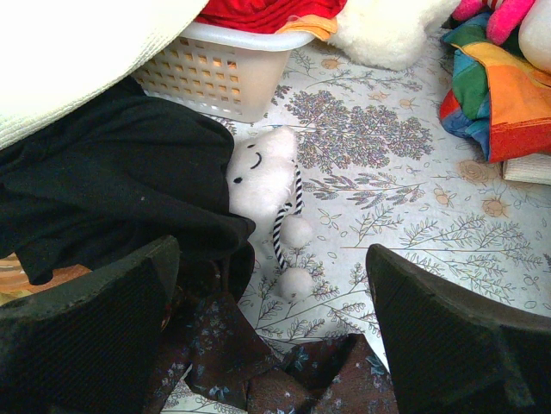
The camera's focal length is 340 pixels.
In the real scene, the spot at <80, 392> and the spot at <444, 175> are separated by 13in, point to point.
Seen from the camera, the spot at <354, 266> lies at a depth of 10in.
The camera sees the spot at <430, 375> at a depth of 4in.
